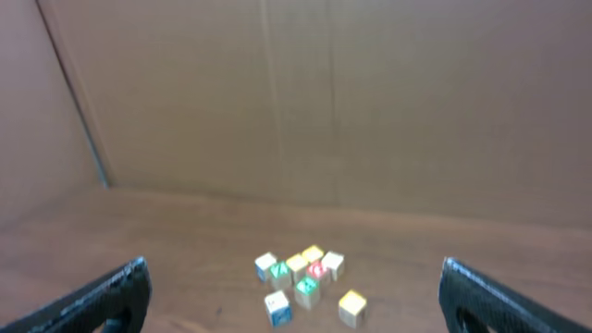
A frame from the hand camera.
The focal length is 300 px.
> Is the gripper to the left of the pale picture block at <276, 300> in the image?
Nope.
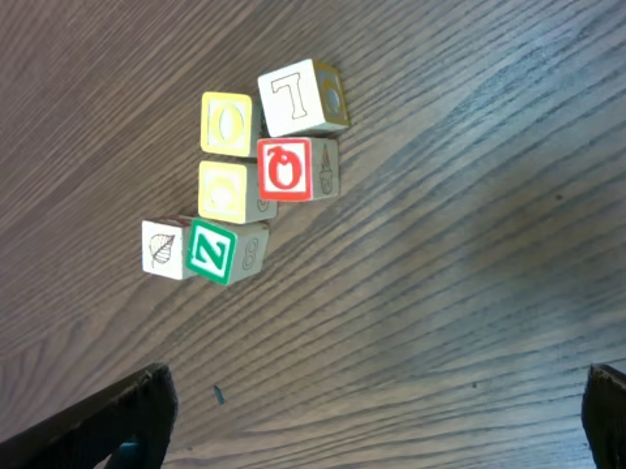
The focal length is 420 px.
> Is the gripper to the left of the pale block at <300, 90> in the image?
Nope.
